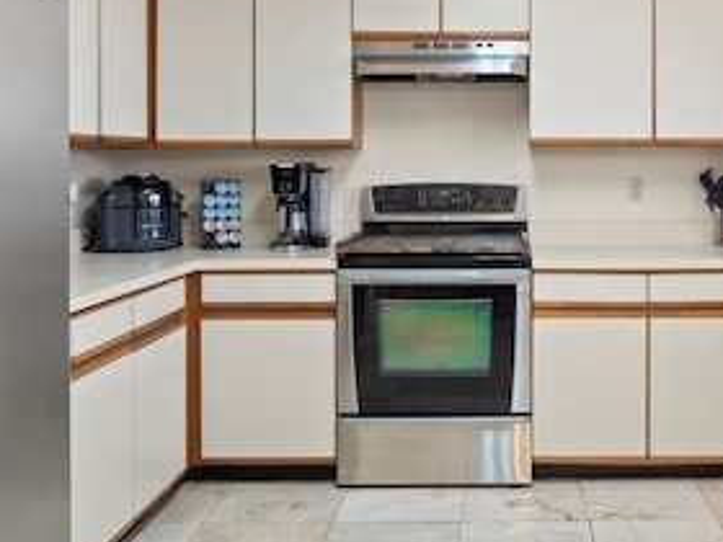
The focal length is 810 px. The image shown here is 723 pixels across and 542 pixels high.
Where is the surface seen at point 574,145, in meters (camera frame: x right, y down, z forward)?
(0.98, -0.57, 3.57)

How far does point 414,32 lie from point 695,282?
5.24ft

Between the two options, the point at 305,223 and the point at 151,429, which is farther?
the point at 305,223

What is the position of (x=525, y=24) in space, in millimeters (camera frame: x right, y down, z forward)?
(709, -1074, 3358)

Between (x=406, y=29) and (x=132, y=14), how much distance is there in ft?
3.73

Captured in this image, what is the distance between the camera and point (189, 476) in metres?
3.60

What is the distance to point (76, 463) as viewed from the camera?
2.61 meters

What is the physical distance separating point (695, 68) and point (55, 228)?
2.59 m

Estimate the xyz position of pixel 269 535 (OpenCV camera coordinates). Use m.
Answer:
(-0.29, 0.89, 3.05)

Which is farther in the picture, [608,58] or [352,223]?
[352,223]

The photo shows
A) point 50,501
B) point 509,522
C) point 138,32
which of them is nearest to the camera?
point 50,501

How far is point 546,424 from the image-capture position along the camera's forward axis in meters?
3.26

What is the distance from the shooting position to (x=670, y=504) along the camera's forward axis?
3003 mm

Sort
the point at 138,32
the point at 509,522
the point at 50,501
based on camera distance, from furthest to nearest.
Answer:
the point at 138,32
the point at 509,522
the point at 50,501

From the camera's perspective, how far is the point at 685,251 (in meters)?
3.36

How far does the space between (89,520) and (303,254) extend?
1.31 metres

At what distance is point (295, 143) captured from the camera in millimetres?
3640

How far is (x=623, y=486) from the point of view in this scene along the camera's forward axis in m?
3.20

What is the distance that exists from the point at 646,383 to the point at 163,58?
248cm

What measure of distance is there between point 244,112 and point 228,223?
0.52 m

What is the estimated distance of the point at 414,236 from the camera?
12.2 ft

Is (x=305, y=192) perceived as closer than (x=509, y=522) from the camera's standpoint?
No

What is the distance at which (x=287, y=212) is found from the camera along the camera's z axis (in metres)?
3.77
